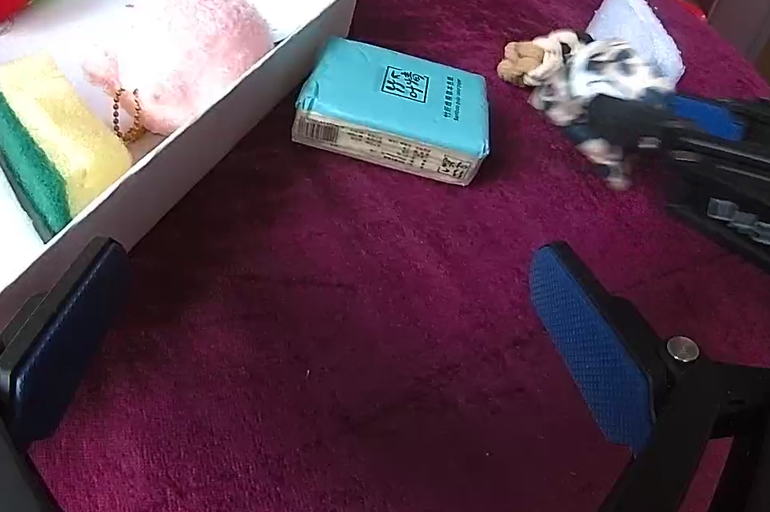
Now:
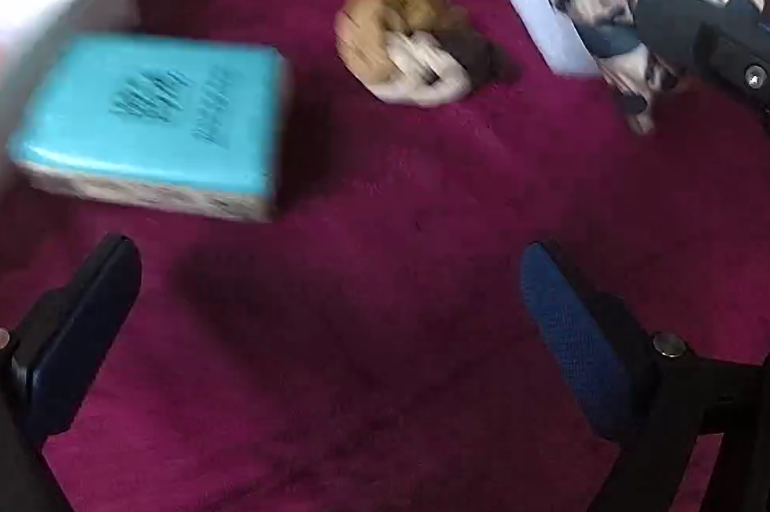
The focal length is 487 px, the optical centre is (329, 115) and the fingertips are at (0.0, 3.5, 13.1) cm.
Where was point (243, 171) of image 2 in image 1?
[476, 141]
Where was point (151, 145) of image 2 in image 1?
[409, 114]
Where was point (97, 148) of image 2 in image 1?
[368, 109]
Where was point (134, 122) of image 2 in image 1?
[392, 96]
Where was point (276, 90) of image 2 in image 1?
[487, 97]
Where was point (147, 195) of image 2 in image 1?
[393, 151]
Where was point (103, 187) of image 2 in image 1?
[359, 140]
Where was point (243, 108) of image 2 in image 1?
[471, 101]
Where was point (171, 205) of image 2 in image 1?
[408, 162]
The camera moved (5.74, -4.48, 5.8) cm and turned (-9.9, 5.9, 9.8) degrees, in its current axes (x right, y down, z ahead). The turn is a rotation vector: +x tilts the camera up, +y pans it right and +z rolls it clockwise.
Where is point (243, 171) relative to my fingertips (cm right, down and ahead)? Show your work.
Same point in image 1: (476, 141)
Lens distortion: small
Without the rotation = (476, 141) rotated by (9.9, -5.9, -9.8) degrees = (419, 36)
Parallax in x = 419 - 243 = 176 px
Pixels from centre = 419 - 329 = 90 px
Depth = (focal length · move right - pixels from centre · move ahead) / parallax = (487 · 5.74 - 90 · 5.8) / 176 = (2795.38 - 522) / 176 = 2273.38 / 176 = 12.9 cm
Right of the camera = (x - centre x) · depth / focal length = (243 - 329) · 12.9 / 487 = -2.3 cm
Down from the camera = (y - centre y) · depth / focal length = (171 - 115) · 12.9 / 487 = 1.5 cm
Offset = (right, down, depth) - fingertips = (-2.3, 1.5, 12.9) - (0.0, 3.5, 13.1) = (-2.3, -2.0, -0.2) cm
Would closing now pinch that exact spot? no
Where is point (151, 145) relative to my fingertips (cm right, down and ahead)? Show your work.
Same point in image 1: (409, 114)
Lens distortion: small
Without the rotation = (409, 114) rotated by (9.9, -5.9, -9.8) degrees = (351, 20)
Parallax in x = 351 - 151 = 200 px
Pixels from centre = 351 - 329 = 22 px
Depth = (focal length · move right - pixels from centre · move ahead) / parallax = (487 · 5.74 - 22 · 5.8) / 200 = (2795.38 - 127.6) / 200 = 2667.78 / 200 = 13.3 cm
Right of the camera ≈ -5.1 cm
Down from the camera ≈ 0.9 cm
Offset = (right, down, depth) - fingertips = (-5.1, 0.9, 13.3) - (0.0, 3.5, 13.1) = (-5.1, -2.6, 0.2) cm
Would closing now pinch that exact spot? no
